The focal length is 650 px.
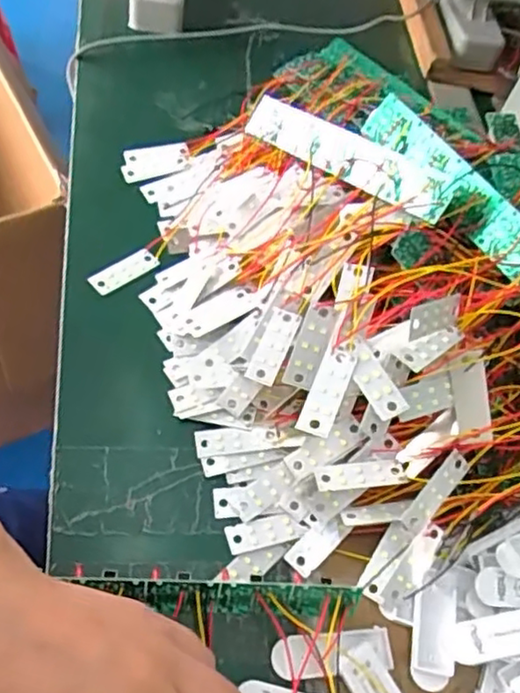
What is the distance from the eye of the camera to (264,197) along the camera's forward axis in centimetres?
41.2

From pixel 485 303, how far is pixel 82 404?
0.735 feet

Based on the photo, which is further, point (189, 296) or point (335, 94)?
point (335, 94)

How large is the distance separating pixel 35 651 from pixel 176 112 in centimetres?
41.8

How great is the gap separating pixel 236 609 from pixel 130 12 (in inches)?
20.05

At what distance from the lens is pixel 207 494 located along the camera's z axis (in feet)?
1.150

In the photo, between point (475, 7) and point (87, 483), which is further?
point (475, 7)

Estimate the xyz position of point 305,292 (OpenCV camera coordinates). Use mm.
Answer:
(26, -30, 378)

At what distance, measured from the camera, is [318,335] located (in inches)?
13.44

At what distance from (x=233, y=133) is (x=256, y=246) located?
0.406ft

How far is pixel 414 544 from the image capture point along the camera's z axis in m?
0.325

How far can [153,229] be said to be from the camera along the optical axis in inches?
17.87

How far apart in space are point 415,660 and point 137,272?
11.15 inches

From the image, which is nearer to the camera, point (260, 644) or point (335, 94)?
point (260, 644)

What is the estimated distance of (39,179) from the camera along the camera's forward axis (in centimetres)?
123.1

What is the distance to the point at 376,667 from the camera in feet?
0.993

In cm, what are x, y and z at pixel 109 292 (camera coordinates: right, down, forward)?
(-9.7, -3.4, 42.2)

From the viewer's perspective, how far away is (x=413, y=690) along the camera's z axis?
1.006 feet

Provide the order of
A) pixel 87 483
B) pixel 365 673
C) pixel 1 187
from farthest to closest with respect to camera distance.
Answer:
pixel 1 187
pixel 87 483
pixel 365 673

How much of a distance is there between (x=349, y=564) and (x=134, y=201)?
0.290m

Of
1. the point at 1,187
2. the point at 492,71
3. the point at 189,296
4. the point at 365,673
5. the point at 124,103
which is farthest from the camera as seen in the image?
the point at 1,187

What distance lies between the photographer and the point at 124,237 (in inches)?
17.42

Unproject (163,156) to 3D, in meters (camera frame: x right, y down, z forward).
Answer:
(-0.070, -0.137, 0.489)
